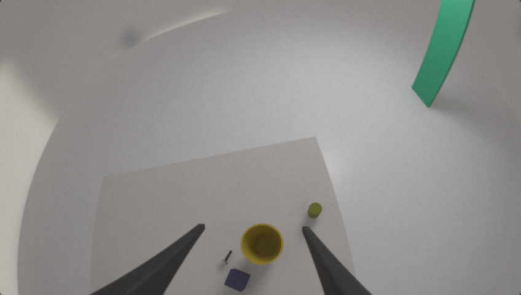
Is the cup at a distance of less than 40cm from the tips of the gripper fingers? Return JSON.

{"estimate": true}

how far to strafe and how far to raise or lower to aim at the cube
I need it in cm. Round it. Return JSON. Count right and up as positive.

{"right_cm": -4, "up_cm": -17}

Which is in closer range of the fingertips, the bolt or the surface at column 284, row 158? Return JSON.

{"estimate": "bolt"}

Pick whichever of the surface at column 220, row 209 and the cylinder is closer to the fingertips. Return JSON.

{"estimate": "cylinder"}

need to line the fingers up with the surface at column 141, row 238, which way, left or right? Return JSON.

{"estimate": "left"}

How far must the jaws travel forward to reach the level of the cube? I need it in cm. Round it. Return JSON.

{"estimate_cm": 13}

